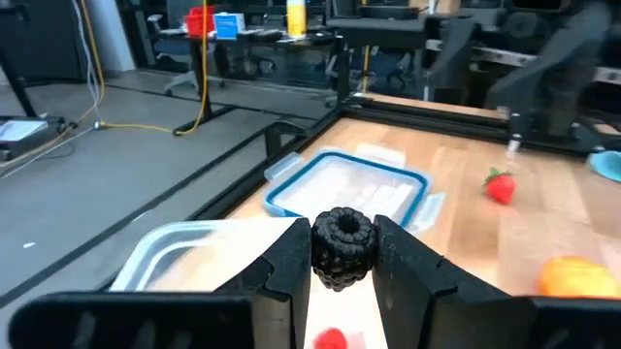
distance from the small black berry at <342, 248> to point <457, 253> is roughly 269 millimeters
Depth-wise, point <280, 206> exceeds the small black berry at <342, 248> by 278 millimeters.
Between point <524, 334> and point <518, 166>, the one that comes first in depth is point <524, 334>.
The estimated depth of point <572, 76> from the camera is 229 millimeters.
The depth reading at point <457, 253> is 317 millimeters.
